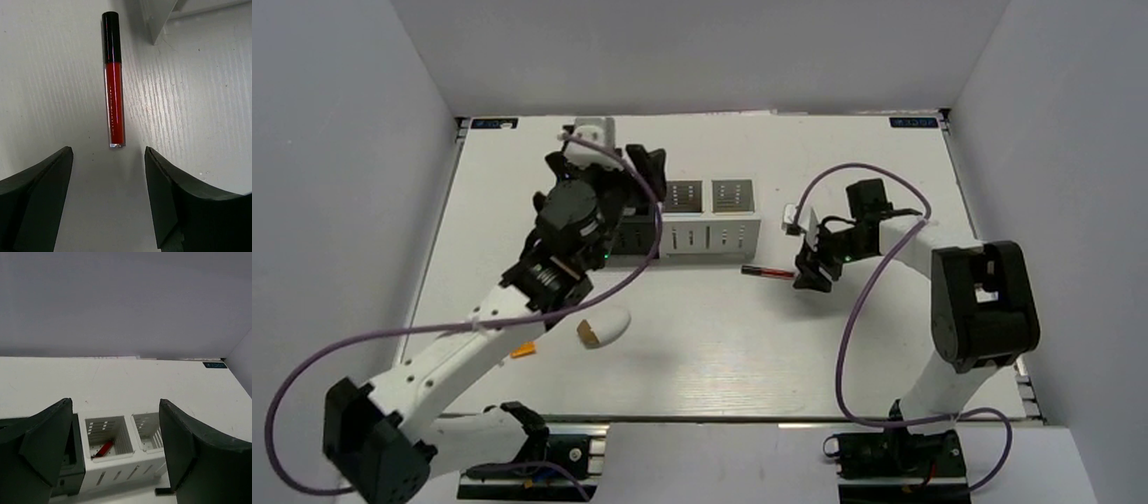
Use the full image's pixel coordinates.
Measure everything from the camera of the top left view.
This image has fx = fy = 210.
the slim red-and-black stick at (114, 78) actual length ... 11 centimeters
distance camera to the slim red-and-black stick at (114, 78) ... 16 centimeters
